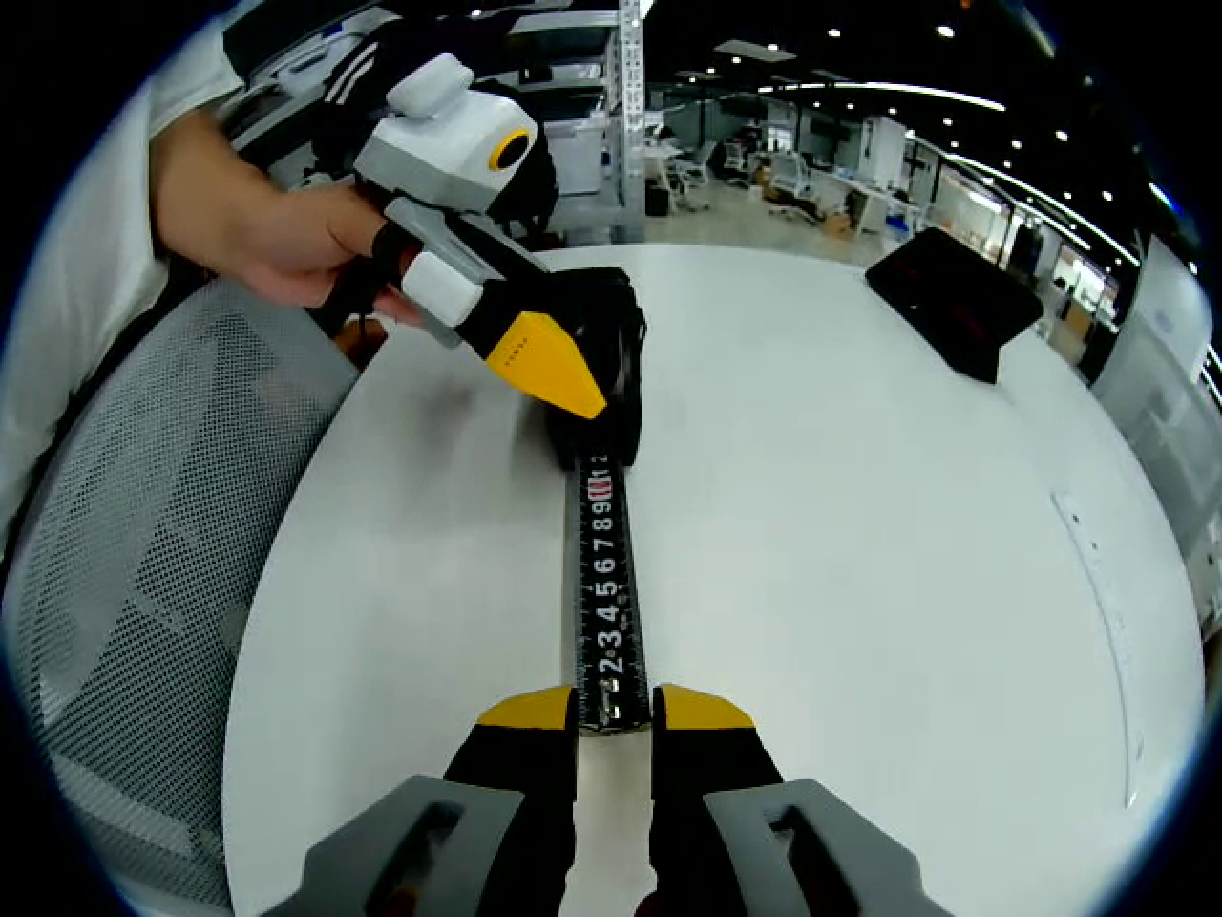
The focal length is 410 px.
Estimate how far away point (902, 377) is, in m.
0.267
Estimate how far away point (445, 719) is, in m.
0.130
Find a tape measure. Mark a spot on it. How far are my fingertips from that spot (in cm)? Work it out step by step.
Where the fingertips would meet: at (628, 671), depth ~ 12.5 cm
Tape measure: at (608, 650), depth ~ 12.2 cm
Forward = object depth - fingertip depth = 12.2 - 12.5 = -0.3 cm
Right of the fingertips ~ -0.7 cm
Down from the fingertips ~ -0.9 cm
Distance = sqrt(forward**2 + right**2 + down**2) = sqrt((-0.3)**2 + (-0.7)**2 + (-0.9)**2) = 1.2 cm
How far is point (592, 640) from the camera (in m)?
0.125
